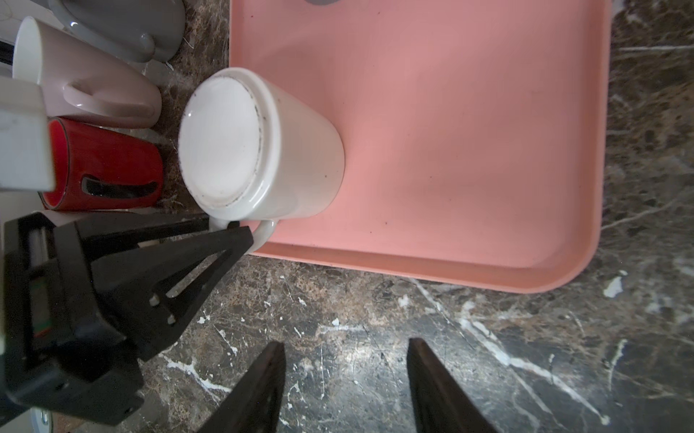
The side of the gripper that the tray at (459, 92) is on is the right.
The red mug lies ahead of the gripper tips, along the gripper axis, by 18.6 centimeters.
To center the red mug on the tool axis, the gripper moves 24.4 centimeters left and 1.5 centimeters up.
